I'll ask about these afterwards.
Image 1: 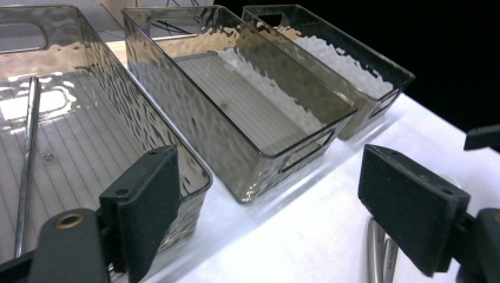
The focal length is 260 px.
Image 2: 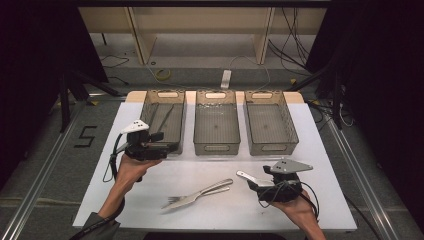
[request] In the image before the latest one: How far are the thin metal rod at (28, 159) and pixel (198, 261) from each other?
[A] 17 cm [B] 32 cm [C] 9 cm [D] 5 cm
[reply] [A]
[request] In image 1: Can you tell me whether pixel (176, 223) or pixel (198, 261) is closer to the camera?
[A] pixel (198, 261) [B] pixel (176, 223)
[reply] [B]
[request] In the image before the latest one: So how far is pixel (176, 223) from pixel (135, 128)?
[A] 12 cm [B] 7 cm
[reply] [A]
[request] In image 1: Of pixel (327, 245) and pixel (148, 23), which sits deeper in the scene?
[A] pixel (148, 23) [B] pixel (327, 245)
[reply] [A]
